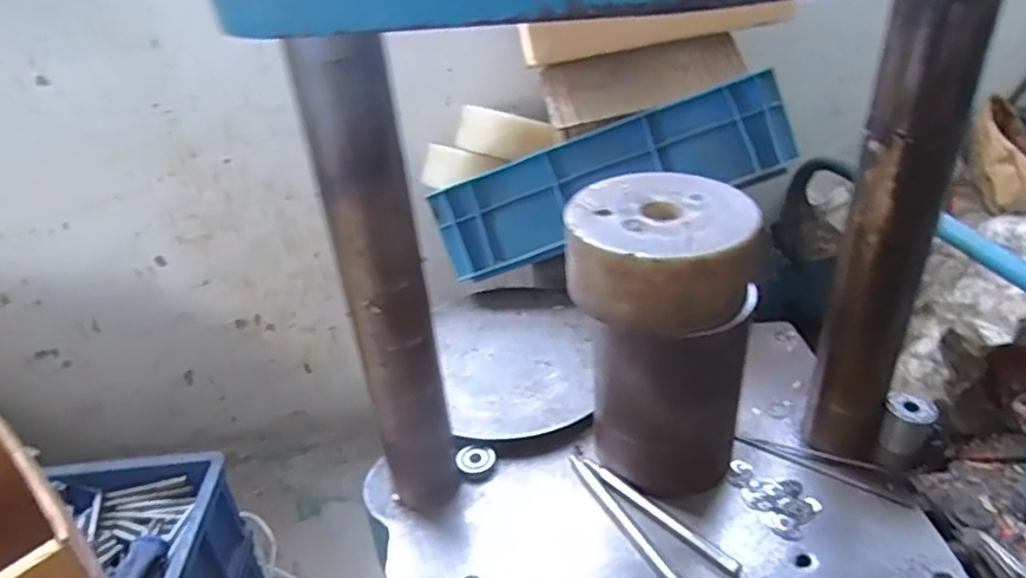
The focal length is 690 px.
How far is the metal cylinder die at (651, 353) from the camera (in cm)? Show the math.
Edges: (663, 172), (663, 498)
Actual span ≈ 28.7 cm
Apparent span = 498 - 172 = 326 px
Distance = focal length · actual span / apparent span = 690 · 28.7 / 326 = 60.7 cm
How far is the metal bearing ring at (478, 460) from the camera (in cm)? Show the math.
Edges: (455, 461), (497, 461)
Actual span ≈ 4.1 cm
Apparent span = 497 - 455 = 42 px
Distance = focal length · actual span / apparent span = 690 · 4.1 / 42 = 67.4 cm
